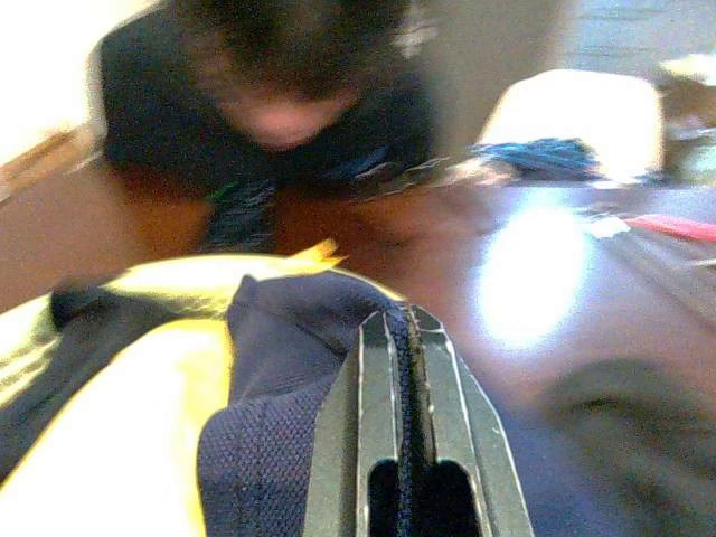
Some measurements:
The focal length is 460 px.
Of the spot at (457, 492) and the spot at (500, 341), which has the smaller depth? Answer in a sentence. The spot at (457, 492) is the nearer one.
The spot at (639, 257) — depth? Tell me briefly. Depth: 495 mm.
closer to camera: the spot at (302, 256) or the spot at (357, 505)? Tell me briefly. The spot at (357, 505), I think.
